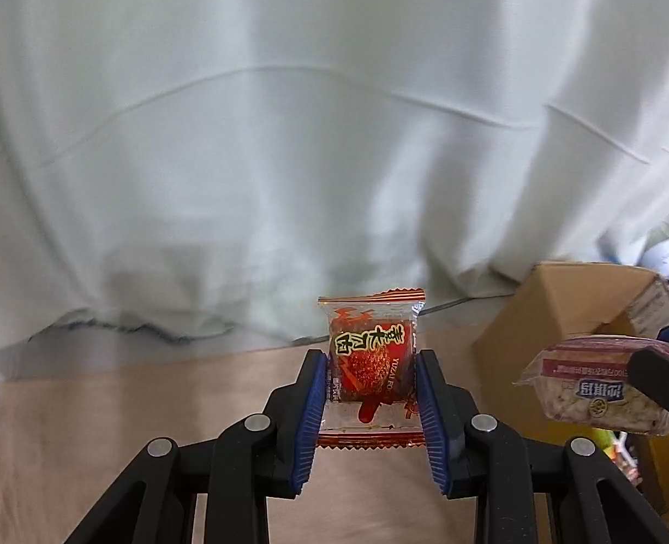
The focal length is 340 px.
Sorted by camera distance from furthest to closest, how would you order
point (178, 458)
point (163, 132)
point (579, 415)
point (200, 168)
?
point (200, 168)
point (163, 132)
point (579, 415)
point (178, 458)

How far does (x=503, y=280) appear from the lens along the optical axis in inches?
18.33

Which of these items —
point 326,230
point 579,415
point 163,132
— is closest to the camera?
point 579,415

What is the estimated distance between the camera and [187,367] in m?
0.374

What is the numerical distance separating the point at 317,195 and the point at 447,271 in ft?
0.702

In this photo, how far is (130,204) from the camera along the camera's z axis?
9.30 inches

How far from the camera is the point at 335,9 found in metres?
0.173

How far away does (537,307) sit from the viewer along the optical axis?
272 millimetres

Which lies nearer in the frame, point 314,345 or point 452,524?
point 452,524

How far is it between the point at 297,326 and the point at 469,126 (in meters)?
0.302

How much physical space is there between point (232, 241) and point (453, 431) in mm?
301

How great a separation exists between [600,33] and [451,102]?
0.589 ft

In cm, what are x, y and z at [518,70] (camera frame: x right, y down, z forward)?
(12.8, -14.7, 18.4)

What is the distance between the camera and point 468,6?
6.00 inches

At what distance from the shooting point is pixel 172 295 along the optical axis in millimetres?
338

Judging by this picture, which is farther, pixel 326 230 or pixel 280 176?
pixel 326 230

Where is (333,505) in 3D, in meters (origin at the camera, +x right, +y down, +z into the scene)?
(-0.008, 0.235, 0.281)

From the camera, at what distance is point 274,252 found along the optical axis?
36.6 centimetres

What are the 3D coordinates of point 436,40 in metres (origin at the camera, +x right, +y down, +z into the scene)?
(0.062, -0.151, 0.173)

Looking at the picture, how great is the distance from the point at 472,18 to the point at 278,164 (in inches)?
7.73

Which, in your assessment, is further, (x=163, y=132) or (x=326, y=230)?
(x=326, y=230)

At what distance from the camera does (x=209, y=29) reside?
17.1 centimetres

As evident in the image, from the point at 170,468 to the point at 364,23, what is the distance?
0.246 metres
